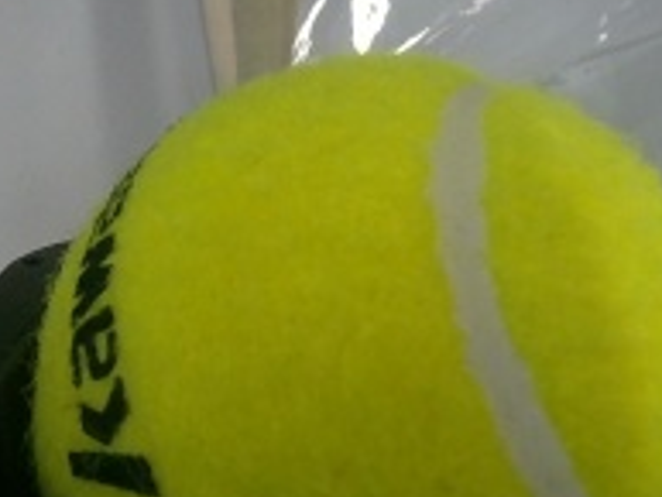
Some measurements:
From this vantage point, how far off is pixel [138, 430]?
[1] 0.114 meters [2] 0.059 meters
2
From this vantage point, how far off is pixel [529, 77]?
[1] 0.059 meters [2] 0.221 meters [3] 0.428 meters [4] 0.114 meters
2
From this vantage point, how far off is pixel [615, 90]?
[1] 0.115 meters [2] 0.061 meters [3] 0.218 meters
3
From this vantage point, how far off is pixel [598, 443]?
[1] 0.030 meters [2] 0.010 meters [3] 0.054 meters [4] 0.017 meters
3
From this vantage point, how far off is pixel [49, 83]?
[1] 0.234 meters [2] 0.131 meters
1
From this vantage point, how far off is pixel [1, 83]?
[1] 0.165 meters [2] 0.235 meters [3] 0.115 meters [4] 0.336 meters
2
